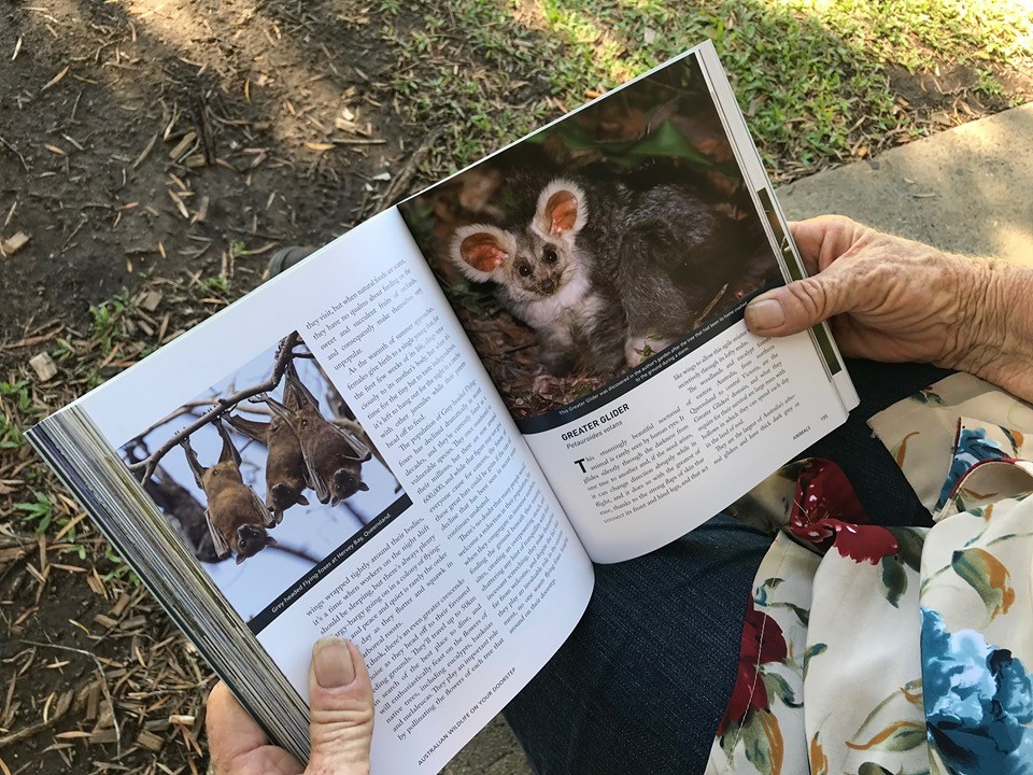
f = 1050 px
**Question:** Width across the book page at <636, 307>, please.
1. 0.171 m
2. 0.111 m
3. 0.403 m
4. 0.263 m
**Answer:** 1

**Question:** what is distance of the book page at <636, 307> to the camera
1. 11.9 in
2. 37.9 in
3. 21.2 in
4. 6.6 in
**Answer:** 3

